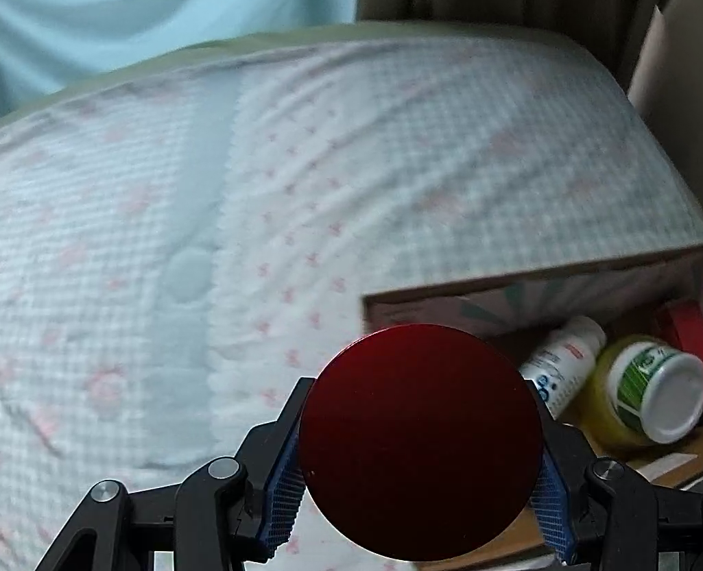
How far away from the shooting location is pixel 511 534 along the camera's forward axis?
20.8 centimetres

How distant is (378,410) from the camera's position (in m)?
0.083

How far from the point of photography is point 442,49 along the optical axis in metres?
0.551

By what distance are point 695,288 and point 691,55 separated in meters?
0.534

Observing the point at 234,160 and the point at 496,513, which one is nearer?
the point at 496,513

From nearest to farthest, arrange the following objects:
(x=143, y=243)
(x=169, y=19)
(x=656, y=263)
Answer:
(x=656, y=263) < (x=143, y=243) < (x=169, y=19)

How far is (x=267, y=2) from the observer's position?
767mm

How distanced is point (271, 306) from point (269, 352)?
0.044 meters

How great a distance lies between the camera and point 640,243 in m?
0.373

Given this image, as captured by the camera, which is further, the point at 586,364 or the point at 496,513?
the point at 586,364

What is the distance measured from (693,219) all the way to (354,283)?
1.359ft

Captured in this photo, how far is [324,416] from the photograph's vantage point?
0.084 meters

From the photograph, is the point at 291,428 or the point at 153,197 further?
the point at 153,197

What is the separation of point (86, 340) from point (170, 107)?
34.5 cm

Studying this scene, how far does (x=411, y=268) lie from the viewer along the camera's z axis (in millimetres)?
383

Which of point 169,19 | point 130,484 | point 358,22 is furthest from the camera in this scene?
point 169,19

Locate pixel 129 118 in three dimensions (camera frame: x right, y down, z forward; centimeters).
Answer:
(-33.7, -24.1, 53.1)

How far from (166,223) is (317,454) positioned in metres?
0.416

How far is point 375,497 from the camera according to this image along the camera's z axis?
77 mm

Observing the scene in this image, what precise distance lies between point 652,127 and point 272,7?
850mm

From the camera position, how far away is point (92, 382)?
1.154 ft

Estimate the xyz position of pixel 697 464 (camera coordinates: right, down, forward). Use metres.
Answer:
(0.223, 0.123, 0.192)

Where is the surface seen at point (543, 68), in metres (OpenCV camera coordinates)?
(0.278, -0.332, 0.531)
